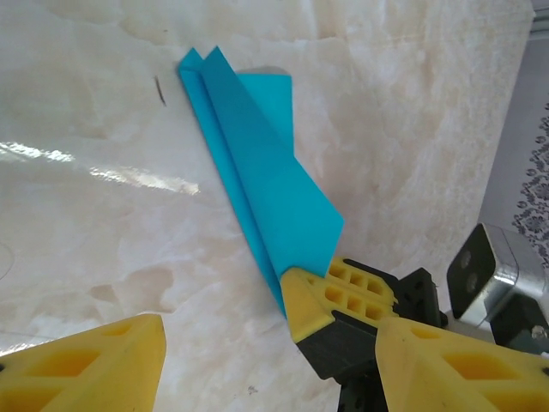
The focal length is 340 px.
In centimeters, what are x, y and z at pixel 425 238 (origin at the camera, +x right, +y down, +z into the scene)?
(19.5, 3.6, 41.9)

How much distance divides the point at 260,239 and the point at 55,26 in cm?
13.9

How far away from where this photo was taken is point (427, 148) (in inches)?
14.31

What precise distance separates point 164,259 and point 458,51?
15.12 inches

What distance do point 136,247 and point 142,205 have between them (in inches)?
0.79

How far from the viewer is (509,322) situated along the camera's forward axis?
0.14 metres

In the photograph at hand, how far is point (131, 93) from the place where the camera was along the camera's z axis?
140 mm

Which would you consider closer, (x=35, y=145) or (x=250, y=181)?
(x=35, y=145)

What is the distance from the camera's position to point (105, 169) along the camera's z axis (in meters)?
0.14

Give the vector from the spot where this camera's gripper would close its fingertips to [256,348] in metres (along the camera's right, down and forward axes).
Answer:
(-0.009, 0.063, 0.141)

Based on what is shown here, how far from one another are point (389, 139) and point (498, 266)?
0.600ft

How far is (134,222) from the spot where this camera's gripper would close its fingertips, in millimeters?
91

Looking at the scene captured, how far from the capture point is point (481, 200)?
0.57m

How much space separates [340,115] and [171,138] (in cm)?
13.4

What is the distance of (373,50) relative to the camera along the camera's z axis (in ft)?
0.84

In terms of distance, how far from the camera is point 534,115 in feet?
1.92

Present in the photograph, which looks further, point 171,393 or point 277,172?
point 171,393

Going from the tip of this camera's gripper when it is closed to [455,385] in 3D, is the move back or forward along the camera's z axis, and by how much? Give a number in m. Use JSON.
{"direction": "back", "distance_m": 0.035}

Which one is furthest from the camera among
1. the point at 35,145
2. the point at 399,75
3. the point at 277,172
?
the point at 399,75

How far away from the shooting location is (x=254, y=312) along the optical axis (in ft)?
0.74

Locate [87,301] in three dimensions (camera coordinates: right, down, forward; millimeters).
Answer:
(-80, 41, 147)

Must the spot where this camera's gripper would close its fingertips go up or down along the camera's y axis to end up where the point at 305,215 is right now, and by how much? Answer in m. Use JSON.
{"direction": "up", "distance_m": 0.031}

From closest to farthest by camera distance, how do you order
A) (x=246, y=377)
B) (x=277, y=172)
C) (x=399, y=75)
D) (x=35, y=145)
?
(x=35, y=145) → (x=277, y=172) → (x=246, y=377) → (x=399, y=75)

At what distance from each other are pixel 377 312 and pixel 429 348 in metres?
0.11

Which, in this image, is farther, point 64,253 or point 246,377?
point 246,377

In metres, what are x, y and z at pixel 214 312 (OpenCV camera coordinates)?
(-0.032, 0.062, 0.200)

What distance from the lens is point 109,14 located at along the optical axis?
128mm
